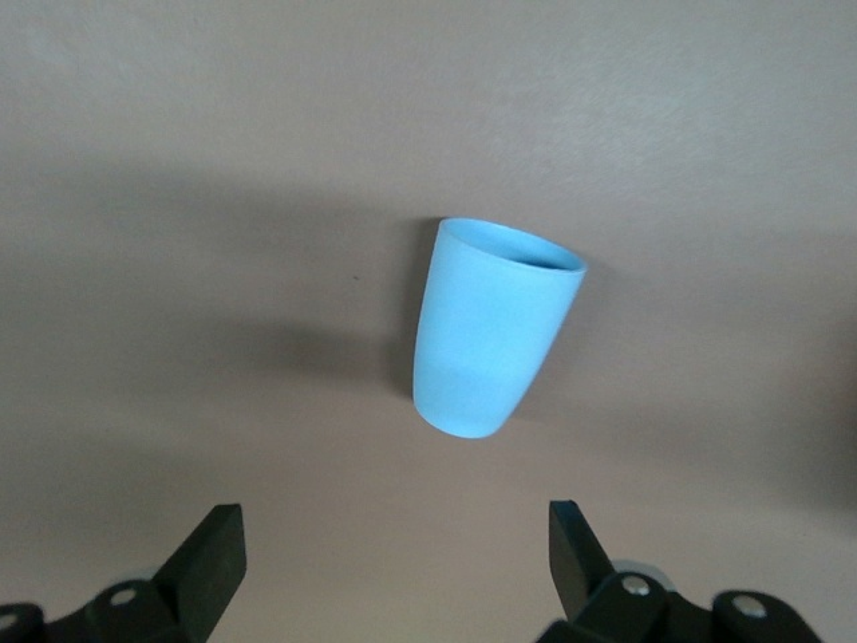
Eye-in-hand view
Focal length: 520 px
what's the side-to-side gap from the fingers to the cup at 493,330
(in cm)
right: 4.0 cm

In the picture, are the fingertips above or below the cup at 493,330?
below

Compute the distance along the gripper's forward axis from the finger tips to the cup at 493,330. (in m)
0.084 m

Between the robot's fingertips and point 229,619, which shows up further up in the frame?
the robot's fingertips

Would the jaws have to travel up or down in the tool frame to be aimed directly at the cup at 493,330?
up

